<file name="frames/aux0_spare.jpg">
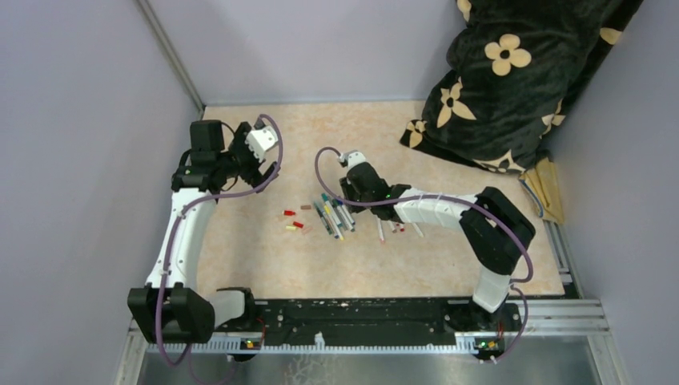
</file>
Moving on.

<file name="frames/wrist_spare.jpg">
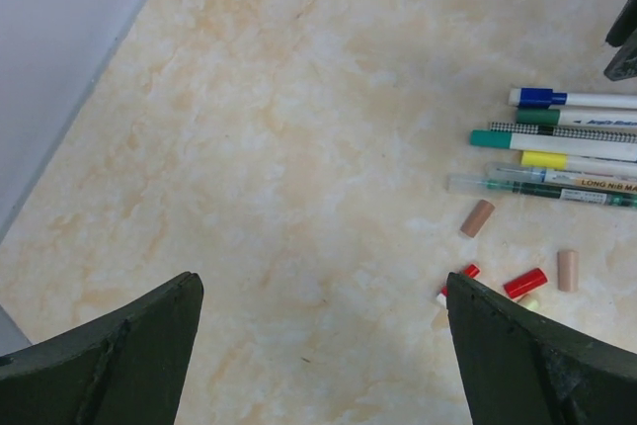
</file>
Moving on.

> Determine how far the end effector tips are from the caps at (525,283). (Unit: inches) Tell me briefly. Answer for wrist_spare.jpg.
Estimated at 9.2 in.
